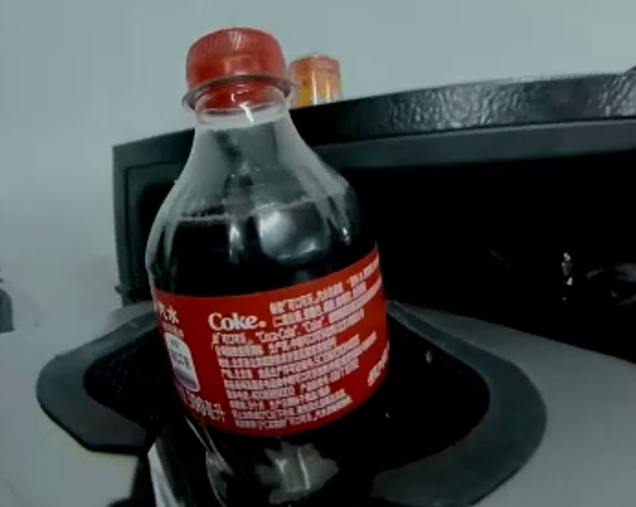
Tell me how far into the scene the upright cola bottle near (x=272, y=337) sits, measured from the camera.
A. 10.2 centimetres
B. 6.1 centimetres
B
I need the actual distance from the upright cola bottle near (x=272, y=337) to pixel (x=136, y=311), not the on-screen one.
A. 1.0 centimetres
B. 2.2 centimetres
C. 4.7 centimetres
C
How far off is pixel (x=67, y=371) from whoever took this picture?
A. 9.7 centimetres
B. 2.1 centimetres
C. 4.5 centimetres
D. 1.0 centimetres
C
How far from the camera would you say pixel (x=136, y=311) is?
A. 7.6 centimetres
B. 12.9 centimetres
A
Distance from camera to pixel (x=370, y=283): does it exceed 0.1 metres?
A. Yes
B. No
B
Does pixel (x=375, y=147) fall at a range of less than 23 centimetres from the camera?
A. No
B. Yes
B
